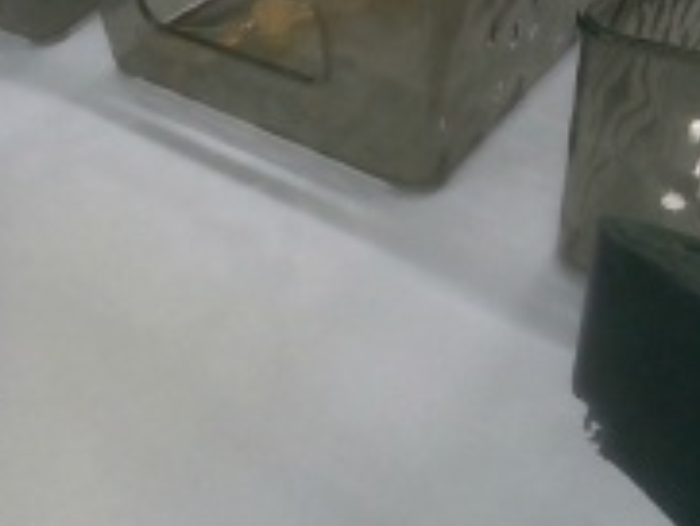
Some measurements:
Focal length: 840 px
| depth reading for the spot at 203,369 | 22.8 cm |
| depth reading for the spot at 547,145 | 28.3 cm |
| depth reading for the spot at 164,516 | 19.9 cm |
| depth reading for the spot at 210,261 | 25.5 cm |
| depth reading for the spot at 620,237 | 9.2 cm |
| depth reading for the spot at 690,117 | 19.0 cm |
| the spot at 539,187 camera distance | 27.0 cm |
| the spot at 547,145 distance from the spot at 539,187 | 2.0 cm |
